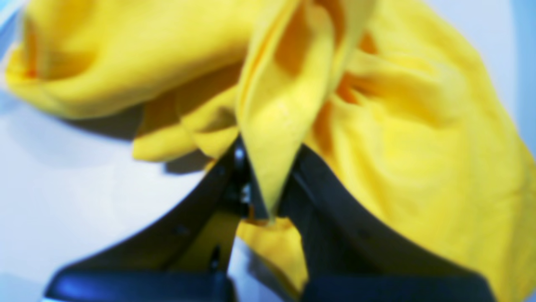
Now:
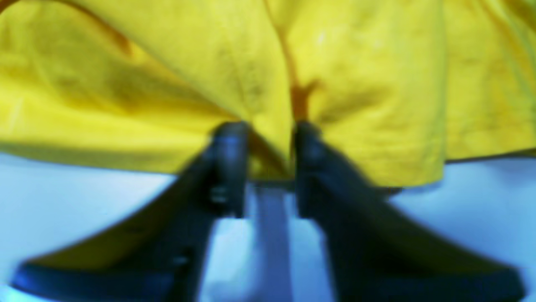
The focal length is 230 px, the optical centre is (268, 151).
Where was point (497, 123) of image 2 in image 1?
out of view
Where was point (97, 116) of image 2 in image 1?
out of view
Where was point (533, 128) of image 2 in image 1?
out of view
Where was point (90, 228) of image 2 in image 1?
out of view
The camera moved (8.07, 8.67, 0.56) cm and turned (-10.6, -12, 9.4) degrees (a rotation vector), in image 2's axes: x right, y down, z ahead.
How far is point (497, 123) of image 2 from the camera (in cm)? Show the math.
In image 1: out of view, so can't triangulate
Depth ~ 11.9 cm
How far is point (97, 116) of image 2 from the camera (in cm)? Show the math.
In image 1: out of view, so can't triangulate
Depth ~ 11.9 cm
